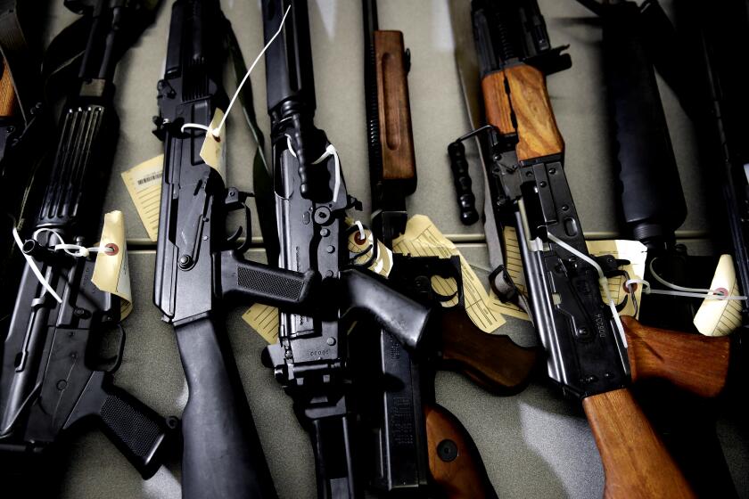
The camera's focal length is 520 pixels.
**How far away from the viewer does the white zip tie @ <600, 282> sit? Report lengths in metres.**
0.579

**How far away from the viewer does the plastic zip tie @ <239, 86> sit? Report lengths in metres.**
0.636

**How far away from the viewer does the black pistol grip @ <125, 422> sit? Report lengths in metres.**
0.490

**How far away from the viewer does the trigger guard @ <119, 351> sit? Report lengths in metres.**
0.535

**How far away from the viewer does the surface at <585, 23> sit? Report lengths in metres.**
0.827

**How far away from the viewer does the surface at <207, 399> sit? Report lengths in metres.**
0.480

